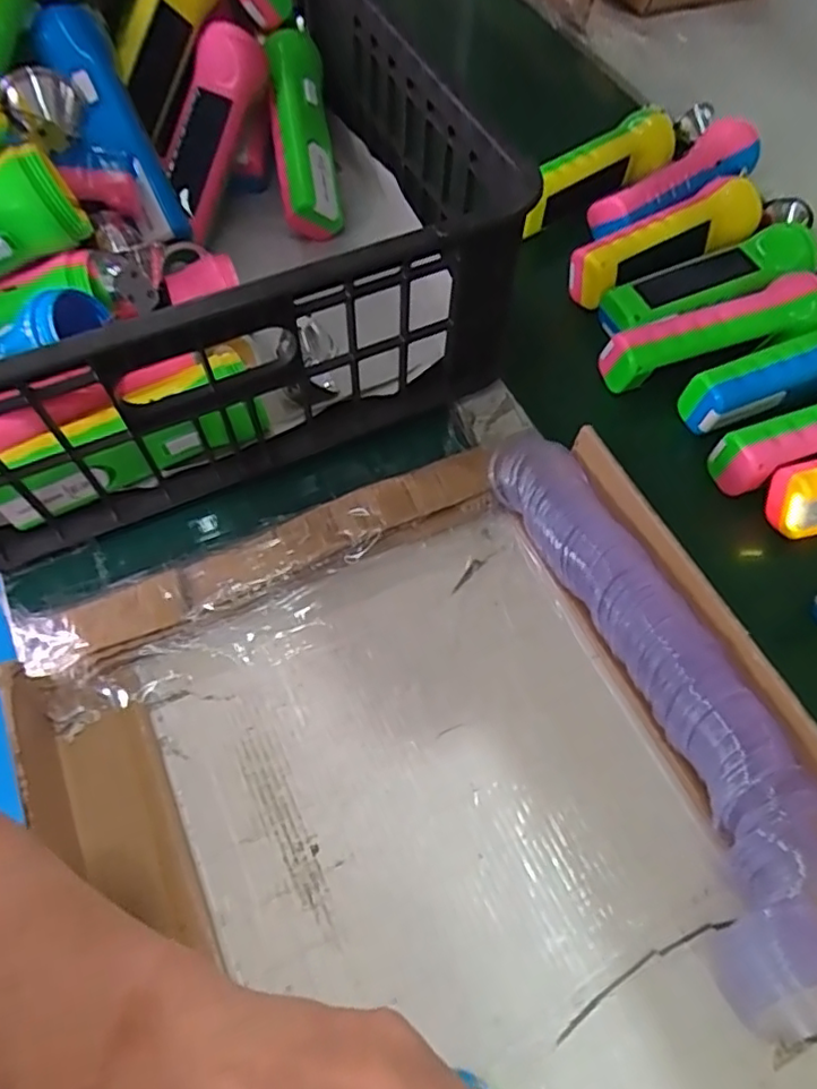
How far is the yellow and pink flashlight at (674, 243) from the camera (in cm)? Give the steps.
Edges: (568, 291), (760, 195)
Real size ≈ 16.7 cm
Size in the image = √((760 − 568)² + (291 − 195)²) = 215 px
Focal length ≈ 660 px
Distance = focal length × real size ÷ size in the image = 660 × 16.7 ÷ 215 = 51.3 cm
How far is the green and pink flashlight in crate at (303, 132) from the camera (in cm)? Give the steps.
Edges: (287, 25), (318, 241)
Real size ≈ 16.7 cm
Size in the image = √((318 − 287)² + (241 − 25)²) = 218 px
Distance = focal length × real size ÷ size in the image = 660 × 16.7 ÷ 218 = 50.6 cm
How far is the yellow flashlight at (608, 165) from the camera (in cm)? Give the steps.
Edges: (526, 219), (675, 135)
Real size ≈ 14.4 cm
Size in the image = √((675 − 526)² + (219 − 135)²) = 171 px
Distance = focal length × real size ÷ size in the image = 660 × 14.4 ÷ 171 = 55.6 cm
